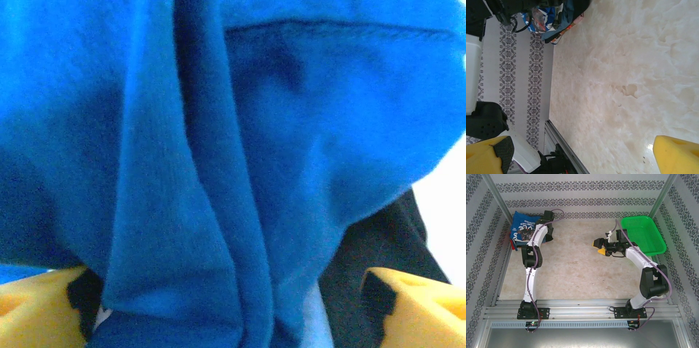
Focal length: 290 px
the blue shirt seen at (x=218, y=145) horizontal offset from tool tip (cm) ... 0.3 left
